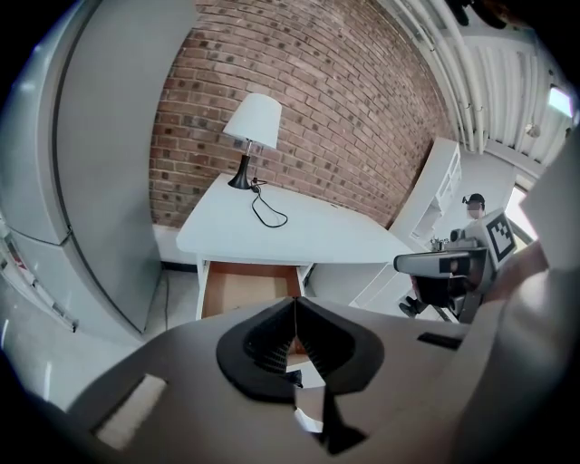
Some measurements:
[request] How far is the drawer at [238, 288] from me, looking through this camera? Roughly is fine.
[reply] 43 centimetres.
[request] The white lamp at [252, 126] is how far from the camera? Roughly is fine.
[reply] 38 centimetres.
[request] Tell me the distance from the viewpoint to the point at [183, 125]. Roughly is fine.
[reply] 46 centimetres.
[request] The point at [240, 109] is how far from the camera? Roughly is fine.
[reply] 37 centimetres.
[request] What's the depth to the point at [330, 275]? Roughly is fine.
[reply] 103 centimetres.
